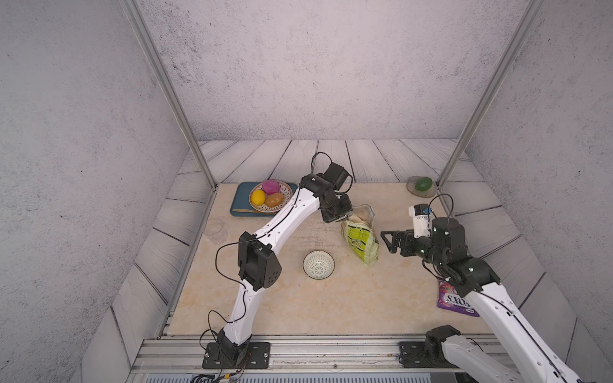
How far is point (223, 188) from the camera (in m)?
1.247
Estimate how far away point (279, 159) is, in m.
1.159
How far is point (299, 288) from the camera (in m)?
0.893
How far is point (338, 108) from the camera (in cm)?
97.3
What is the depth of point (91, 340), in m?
0.594
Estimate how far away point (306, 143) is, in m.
1.092
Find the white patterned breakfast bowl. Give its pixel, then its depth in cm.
(318, 264), 94.0 cm
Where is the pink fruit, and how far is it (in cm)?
(271, 186), 113.5 cm
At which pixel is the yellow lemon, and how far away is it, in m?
(258, 197), 1.112 m
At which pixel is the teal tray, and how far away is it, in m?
(240, 200), 1.160 m
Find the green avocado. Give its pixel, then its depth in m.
(424, 183), 1.181 m
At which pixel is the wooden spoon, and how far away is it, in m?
(236, 209), 1.129 m
